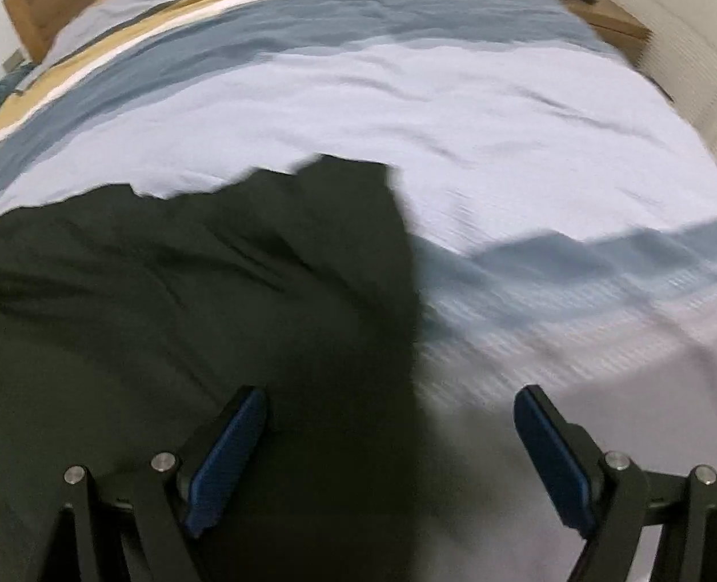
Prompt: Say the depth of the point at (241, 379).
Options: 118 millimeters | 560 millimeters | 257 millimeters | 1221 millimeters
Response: 118 millimeters

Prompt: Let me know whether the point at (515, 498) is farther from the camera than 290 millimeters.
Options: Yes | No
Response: No

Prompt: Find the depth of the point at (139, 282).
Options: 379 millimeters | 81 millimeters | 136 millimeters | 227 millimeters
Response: 136 millimeters

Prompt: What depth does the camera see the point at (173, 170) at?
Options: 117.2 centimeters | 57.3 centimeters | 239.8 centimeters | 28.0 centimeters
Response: 28.0 centimeters

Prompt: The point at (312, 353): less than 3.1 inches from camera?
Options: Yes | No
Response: No

